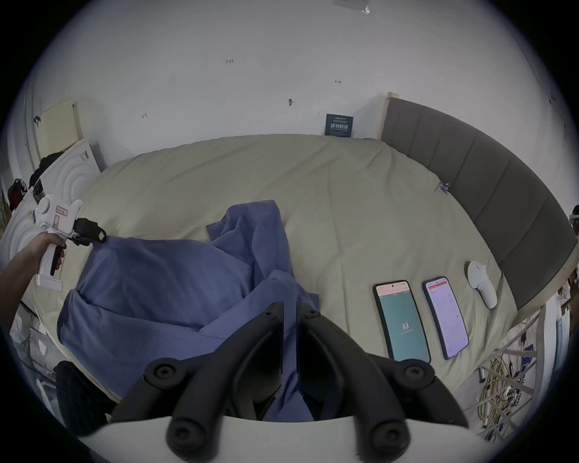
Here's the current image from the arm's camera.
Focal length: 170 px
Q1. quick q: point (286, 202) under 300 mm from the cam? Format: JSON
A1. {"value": false}

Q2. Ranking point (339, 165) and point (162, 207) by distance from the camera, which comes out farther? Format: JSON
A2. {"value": "point (339, 165)"}

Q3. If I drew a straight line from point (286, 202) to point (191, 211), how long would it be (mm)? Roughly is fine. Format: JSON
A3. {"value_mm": 234}

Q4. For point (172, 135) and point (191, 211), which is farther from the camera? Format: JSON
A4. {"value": "point (172, 135)"}

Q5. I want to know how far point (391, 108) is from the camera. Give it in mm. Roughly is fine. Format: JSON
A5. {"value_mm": 710}

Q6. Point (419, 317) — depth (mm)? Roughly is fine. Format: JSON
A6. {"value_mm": 215}

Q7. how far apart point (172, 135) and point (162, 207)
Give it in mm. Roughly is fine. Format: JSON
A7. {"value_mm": 846}

